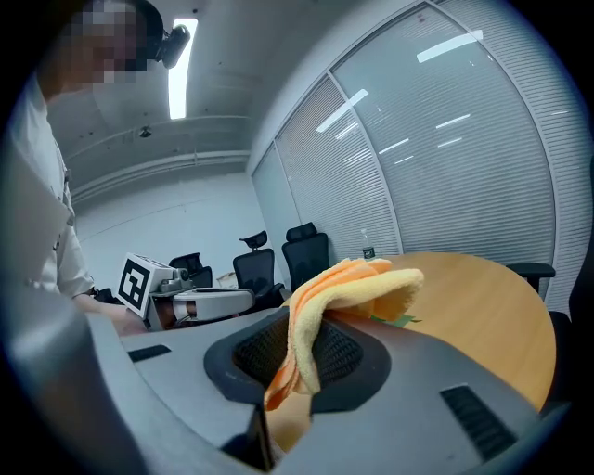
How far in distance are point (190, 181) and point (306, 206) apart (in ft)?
7.973

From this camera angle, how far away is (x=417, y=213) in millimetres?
759

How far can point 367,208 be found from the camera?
1.051m

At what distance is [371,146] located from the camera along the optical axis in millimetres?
861

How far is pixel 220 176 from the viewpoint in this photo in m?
2.562

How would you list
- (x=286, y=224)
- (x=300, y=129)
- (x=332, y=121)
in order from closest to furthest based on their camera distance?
(x=332, y=121) → (x=300, y=129) → (x=286, y=224)

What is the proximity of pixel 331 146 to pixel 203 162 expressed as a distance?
2329 mm

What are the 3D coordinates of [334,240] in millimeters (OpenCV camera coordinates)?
(363, 41, 1421)

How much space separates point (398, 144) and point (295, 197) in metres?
1.260

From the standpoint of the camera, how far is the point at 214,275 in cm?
228.1

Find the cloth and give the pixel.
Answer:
(353, 288)

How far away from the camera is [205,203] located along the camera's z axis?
93.05 inches

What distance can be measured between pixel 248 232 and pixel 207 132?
2136 mm

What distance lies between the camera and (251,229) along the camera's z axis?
270.0 cm

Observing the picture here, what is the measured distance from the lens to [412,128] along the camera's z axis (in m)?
0.606

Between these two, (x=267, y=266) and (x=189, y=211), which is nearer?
(x=267, y=266)

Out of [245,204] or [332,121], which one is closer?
[332,121]

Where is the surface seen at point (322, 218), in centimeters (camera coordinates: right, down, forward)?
(24.8, -19.5, 147.8)
